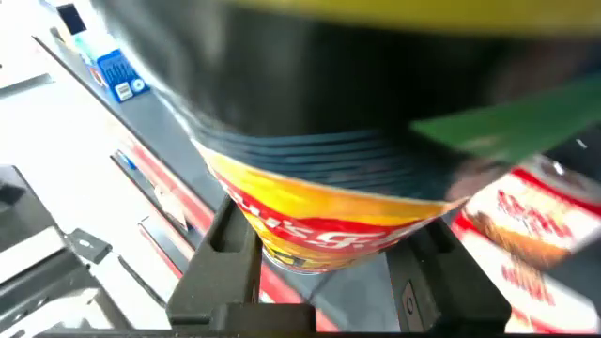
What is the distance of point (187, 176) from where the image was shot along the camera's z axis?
430 mm

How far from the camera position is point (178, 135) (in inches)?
18.92

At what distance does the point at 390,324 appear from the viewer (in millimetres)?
336

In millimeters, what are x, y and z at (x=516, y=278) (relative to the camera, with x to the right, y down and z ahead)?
(249, 127, 350)

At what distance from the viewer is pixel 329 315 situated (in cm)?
33.8

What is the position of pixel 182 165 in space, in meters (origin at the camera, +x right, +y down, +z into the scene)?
(-0.168, -0.004, 0.441)

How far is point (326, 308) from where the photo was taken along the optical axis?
0.342 m

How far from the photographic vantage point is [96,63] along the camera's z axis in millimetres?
516

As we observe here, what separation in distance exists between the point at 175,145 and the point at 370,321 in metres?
0.360

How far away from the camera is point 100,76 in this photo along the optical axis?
0.530 metres

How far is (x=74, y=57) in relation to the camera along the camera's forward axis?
2.109 ft

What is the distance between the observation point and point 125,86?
1.789 feet

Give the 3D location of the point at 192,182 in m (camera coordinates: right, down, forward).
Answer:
(-0.148, 0.020, 0.423)
